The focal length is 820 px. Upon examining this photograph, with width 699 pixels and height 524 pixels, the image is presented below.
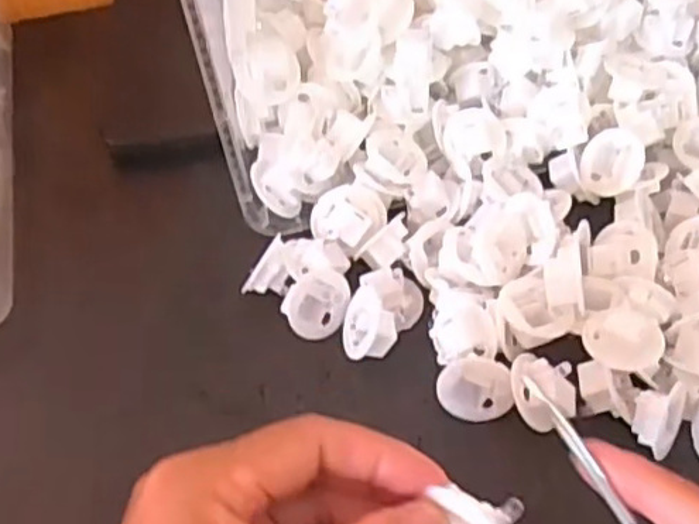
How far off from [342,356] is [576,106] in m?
0.173

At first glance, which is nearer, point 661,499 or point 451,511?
point 661,499

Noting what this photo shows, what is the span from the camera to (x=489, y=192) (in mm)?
399

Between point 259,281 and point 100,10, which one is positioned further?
point 100,10

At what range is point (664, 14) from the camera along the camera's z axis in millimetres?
441

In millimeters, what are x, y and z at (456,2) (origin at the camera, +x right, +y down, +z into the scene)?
(55, -133, 430)

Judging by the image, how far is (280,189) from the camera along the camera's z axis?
16.22 inches

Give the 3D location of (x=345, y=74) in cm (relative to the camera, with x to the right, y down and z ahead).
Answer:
(-0.2, -9.6, 42.8)

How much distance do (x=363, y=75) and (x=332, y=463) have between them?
0.812 feet

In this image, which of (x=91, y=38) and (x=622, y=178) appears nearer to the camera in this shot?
(x=622, y=178)

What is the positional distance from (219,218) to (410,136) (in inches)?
4.29

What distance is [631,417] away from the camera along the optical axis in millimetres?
333

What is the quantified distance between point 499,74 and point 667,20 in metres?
0.094

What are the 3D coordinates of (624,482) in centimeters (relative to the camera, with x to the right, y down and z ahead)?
(7.6, 6.1, 22.0)

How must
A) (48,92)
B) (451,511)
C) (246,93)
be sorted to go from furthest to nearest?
(48,92) → (246,93) → (451,511)

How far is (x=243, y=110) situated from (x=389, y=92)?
0.250 feet

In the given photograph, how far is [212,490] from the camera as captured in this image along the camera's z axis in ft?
0.712

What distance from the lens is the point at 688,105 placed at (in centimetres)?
42.7

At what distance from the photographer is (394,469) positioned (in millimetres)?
241

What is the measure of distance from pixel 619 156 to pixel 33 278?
310 millimetres

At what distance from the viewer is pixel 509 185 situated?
411 millimetres

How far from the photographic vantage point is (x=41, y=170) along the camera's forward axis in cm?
50.3

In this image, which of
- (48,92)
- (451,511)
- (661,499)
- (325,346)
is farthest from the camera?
(48,92)
